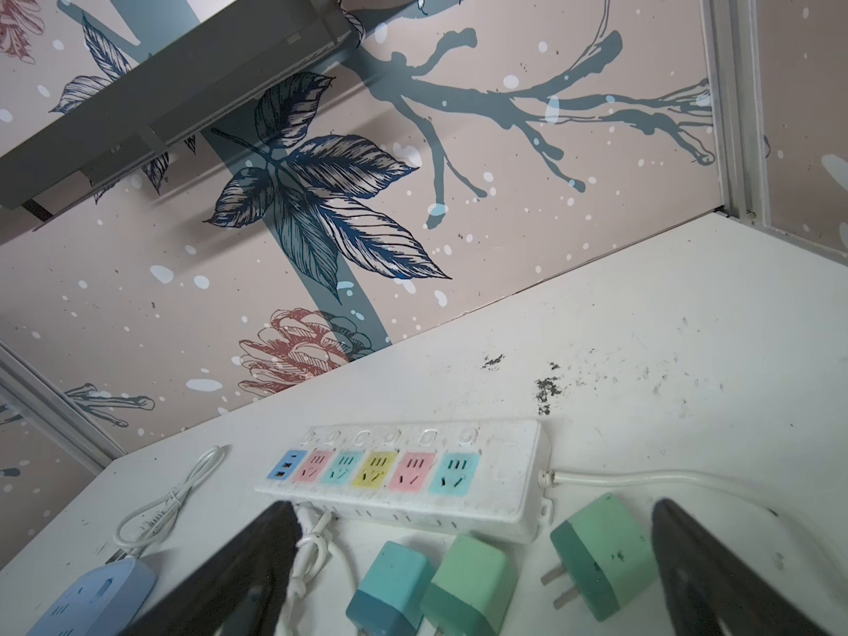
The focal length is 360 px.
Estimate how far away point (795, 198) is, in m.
0.429
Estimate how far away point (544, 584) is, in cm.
21.2
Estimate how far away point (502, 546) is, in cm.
24.2
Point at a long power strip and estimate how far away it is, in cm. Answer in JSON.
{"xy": [407, 473], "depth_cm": 29.1}
